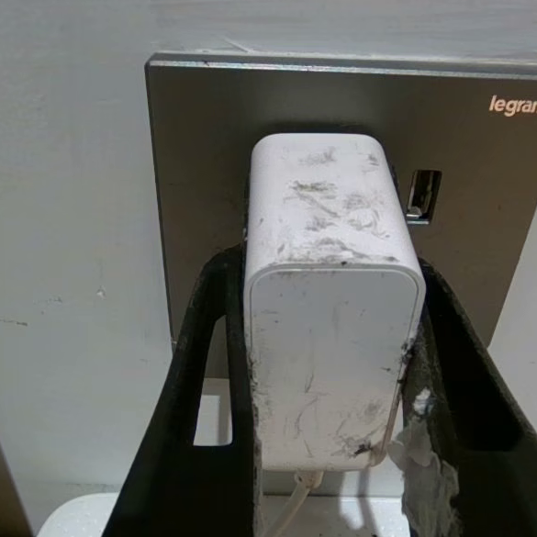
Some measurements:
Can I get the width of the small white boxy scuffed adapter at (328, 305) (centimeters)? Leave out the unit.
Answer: 3.1
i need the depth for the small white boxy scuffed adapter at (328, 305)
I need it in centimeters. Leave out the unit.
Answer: 10.3
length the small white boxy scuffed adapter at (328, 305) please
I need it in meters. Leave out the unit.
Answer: 0.071
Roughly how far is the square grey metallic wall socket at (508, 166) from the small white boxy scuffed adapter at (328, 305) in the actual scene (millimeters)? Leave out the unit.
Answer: 60
